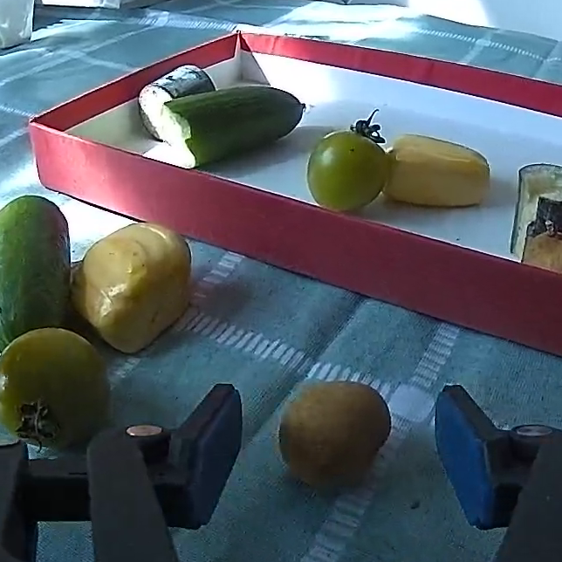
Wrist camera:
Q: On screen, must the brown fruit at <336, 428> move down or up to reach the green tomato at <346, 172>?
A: up
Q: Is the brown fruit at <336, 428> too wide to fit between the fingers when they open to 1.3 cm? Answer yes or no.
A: yes
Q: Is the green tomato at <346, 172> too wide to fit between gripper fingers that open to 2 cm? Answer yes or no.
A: yes
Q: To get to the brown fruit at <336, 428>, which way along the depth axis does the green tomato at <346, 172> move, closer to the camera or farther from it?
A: closer
